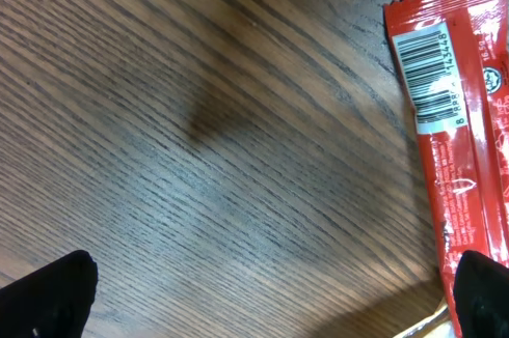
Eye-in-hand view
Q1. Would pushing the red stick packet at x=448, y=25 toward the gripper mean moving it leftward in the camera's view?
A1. yes

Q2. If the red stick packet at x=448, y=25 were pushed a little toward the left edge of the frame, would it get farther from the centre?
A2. no

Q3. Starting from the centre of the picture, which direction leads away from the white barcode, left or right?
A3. left

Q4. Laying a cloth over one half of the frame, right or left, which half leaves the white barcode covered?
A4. right

